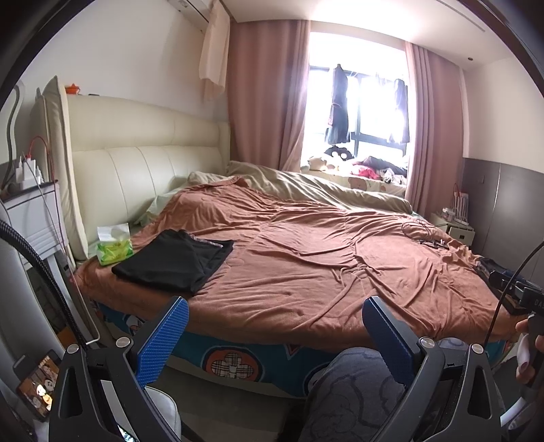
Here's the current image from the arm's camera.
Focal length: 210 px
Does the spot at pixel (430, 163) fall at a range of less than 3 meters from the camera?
Yep.
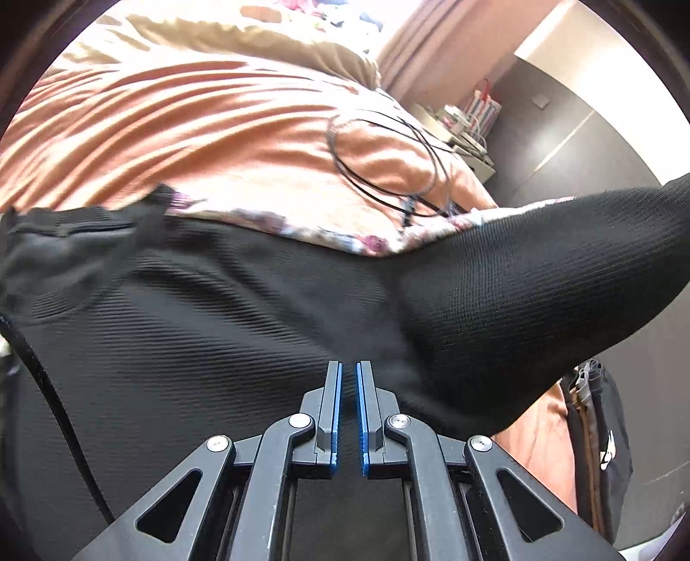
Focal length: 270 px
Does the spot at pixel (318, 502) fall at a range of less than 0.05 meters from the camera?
Nope.
